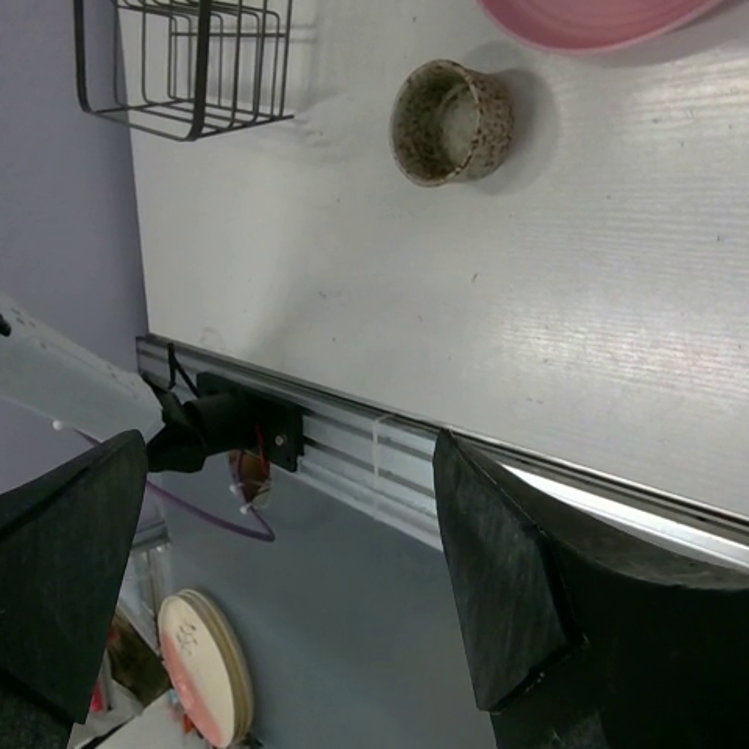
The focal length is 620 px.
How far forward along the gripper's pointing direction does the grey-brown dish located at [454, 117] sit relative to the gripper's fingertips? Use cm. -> About 29.7 cm
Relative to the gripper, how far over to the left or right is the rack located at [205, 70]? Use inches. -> Left 2.8 in
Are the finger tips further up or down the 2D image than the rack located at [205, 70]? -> Down
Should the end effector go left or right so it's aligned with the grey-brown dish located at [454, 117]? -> Right
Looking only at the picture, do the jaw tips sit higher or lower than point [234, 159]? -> Lower
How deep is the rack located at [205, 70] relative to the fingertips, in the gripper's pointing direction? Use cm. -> About 36.0 cm
